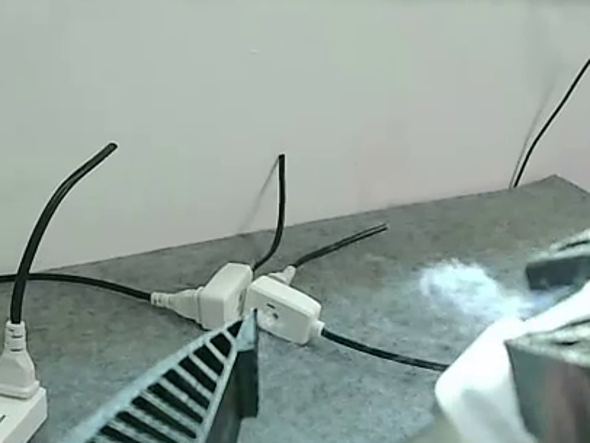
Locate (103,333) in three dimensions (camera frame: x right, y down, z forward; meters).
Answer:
(-0.124, 0.073, 0.426)

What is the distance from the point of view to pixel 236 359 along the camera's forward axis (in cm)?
11.8

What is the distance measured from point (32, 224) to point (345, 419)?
0.245 metres

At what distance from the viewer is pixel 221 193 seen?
1.655ft

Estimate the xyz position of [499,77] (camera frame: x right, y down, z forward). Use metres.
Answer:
(0.178, -0.126, 0.576)

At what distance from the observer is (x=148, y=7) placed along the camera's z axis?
41.4 cm

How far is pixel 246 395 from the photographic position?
12.2 centimetres

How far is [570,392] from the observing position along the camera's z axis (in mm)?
87

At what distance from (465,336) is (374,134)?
181 millimetres

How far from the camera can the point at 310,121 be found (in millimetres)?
511

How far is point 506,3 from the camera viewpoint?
21.28 inches

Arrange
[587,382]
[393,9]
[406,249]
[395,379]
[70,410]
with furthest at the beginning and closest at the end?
[406,249] > [393,9] > [395,379] > [70,410] > [587,382]

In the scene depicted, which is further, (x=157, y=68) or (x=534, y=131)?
(x=534, y=131)

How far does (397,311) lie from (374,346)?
50 mm

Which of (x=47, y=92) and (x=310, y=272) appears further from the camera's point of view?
(x=310, y=272)

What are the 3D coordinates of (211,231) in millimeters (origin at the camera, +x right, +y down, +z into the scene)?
(-66, 8, 516)

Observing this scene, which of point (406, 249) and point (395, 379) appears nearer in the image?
point (395, 379)

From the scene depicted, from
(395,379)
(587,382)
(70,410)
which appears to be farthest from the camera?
(395,379)

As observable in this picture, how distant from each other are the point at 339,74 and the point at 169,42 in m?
0.137

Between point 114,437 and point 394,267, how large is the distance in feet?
1.519

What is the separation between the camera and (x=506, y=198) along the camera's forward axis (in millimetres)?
699

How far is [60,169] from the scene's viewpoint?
43.8cm

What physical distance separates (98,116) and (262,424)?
224mm
